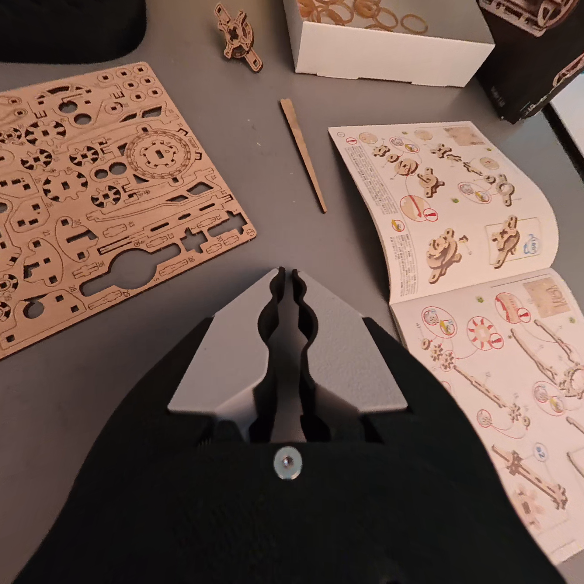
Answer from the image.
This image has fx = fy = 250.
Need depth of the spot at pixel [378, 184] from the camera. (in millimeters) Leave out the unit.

172

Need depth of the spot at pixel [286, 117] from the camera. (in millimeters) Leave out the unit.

189

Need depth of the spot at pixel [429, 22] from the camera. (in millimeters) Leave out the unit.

257

